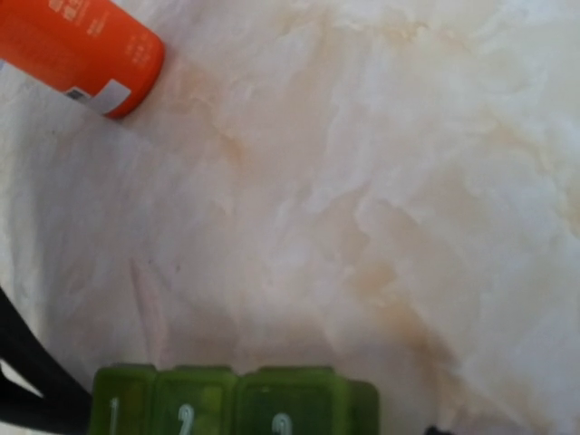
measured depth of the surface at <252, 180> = 6.3 inches
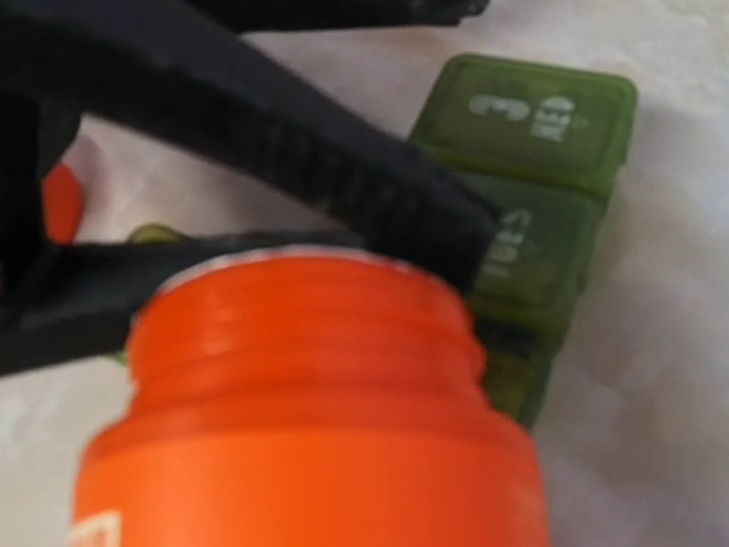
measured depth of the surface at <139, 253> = 4.4 inches
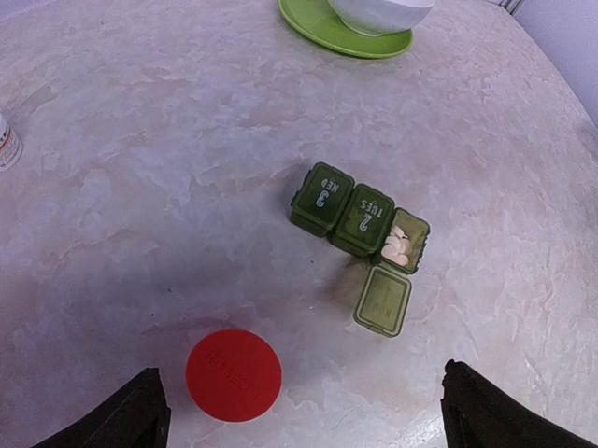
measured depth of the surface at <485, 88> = 13.1 inches
